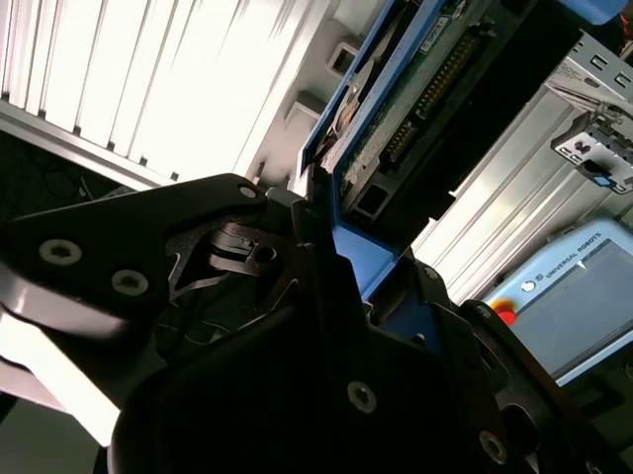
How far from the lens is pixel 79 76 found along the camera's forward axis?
420mm

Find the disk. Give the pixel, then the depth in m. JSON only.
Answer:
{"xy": [415, 94], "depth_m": 0.117}

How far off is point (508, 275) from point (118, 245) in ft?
1.766

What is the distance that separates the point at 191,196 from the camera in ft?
0.319

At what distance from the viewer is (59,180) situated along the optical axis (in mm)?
1384

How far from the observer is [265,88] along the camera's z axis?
1.390 feet

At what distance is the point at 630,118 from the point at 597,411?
2.204m

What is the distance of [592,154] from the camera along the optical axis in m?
0.320

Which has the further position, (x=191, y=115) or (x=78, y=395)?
(x=191, y=115)

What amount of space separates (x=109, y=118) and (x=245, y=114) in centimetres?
15.7

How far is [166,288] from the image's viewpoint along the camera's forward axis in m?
0.072

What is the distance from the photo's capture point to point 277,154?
45.6 cm

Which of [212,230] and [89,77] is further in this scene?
[89,77]

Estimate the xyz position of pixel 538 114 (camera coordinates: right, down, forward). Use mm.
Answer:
(250, -136, 434)

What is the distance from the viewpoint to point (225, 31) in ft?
1.296

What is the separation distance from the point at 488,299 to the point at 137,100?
0.503m

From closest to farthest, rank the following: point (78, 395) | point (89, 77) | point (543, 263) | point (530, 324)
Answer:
point (78, 395)
point (89, 77)
point (543, 263)
point (530, 324)

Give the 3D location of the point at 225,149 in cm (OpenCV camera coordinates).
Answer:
(-10.6, -10.1, 46.1)
